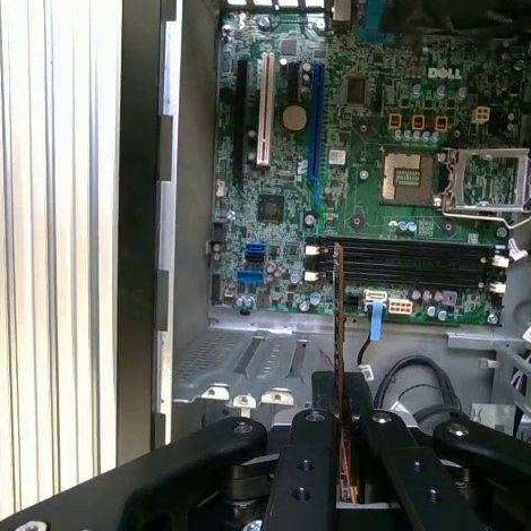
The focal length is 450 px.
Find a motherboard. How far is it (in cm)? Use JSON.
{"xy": [344, 120], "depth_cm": 36.2}
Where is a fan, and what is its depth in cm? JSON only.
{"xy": [453, 10], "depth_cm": 27.2}
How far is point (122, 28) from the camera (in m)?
0.21
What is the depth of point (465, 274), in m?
0.36
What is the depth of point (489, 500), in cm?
9.9
